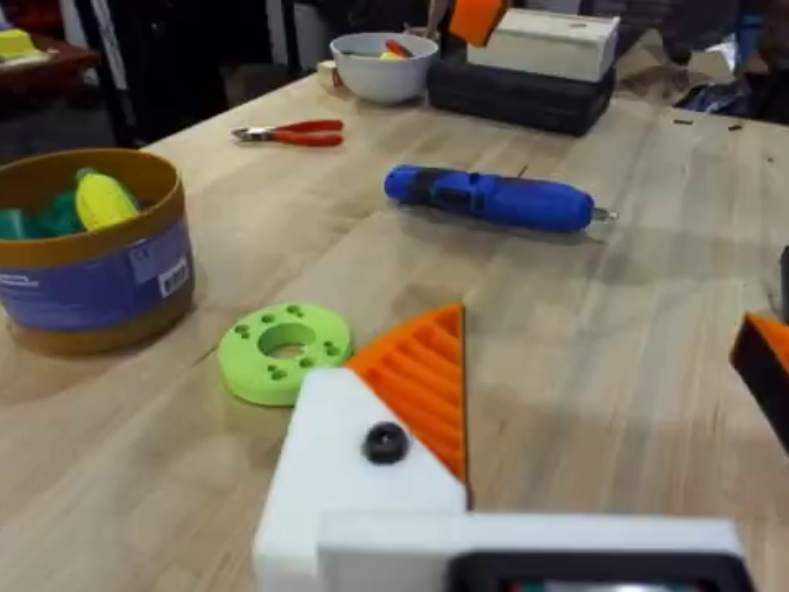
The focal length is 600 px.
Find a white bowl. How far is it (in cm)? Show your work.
Pixel: (383, 66)
Endpoints: (337, 68), (428, 68)
Size in the image = 428 - 337 = 91 px
True size ≈ 12.4 cm
Distance from the camera = focal length · true size / size in the image = 600 · 12.4 / 91 = 81.8 cm
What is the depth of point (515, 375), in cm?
41.5
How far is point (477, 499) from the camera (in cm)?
33.3
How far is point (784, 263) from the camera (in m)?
0.533
